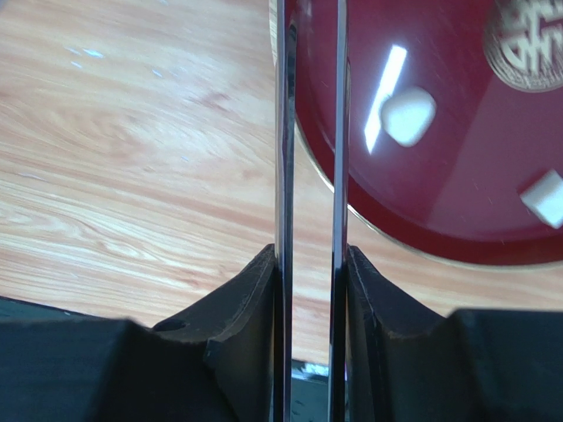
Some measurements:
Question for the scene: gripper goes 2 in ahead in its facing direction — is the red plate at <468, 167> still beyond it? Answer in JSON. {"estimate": true}
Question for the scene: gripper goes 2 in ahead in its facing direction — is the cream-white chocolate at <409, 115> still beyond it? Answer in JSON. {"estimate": true}
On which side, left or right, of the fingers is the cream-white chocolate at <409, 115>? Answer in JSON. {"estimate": "right"}
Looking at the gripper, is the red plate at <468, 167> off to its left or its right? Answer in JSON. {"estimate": "right"}
